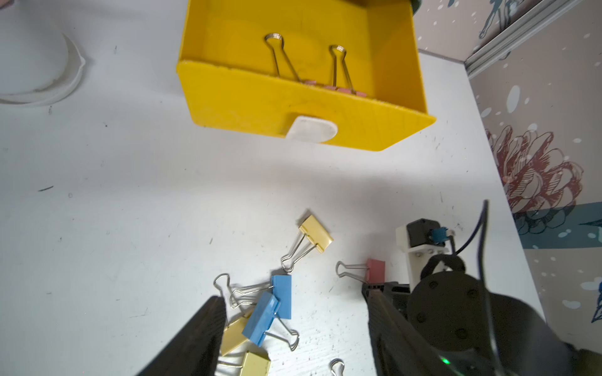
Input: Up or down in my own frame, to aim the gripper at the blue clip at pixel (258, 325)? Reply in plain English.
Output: To aim directly at the blue clip at pixel (258, 325), the end effector must shift, in its own frame, down.
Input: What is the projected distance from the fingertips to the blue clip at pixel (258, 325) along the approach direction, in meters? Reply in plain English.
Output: Projected onto the approach axis, the distance from the fingertips to the blue clip at pixel (258, 325) comes to 0.089 meters.
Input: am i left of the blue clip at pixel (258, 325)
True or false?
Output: false
